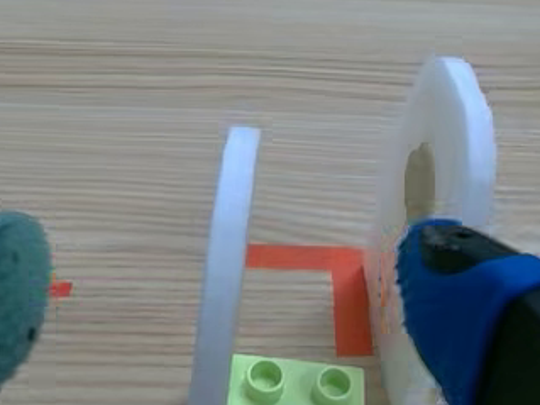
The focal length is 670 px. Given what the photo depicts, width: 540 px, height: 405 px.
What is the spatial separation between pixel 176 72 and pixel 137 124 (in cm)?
3.9

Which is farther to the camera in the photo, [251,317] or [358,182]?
[358,182]

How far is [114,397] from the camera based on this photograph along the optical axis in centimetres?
17.7

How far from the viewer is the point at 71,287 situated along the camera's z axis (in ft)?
0.663

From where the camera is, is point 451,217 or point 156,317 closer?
point 451,217

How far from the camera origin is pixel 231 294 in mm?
101

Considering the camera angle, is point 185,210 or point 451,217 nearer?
point 451,217

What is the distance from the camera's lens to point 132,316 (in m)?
0.196

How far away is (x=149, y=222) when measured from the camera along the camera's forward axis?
0.223m

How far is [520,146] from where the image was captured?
0.858 ft

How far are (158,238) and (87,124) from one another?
0.066 metres

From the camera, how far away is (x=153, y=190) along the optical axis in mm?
233

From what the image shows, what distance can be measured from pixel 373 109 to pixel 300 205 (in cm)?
6.6

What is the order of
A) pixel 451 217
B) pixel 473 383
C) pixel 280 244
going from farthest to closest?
pixel 280 244 > pixel 451 217 > pixel 473 383

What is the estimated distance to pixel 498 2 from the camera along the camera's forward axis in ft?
1.131

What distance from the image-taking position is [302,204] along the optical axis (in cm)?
23.2

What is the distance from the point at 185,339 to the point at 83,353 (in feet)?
0.094

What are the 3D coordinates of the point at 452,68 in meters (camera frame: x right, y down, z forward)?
(0.039, -0.028, 0.141)

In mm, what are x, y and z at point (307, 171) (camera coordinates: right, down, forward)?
(14, -11, 245)

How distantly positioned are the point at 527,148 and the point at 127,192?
15.6 centimetres

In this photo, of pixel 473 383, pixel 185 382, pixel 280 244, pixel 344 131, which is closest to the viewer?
pixel 473 383

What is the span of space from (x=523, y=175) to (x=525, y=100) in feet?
0.163

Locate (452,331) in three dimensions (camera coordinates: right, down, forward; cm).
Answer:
(3.1, 2.2, 11.0)
